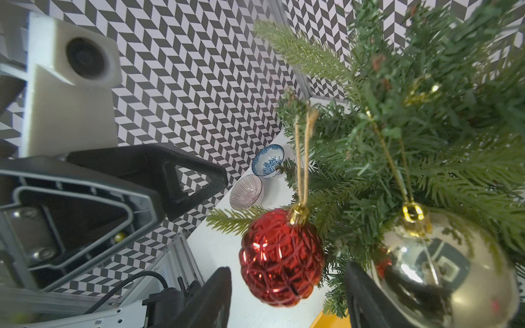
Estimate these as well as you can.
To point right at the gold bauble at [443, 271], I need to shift 7.1 centimeters right and 1.4 centimeters up.
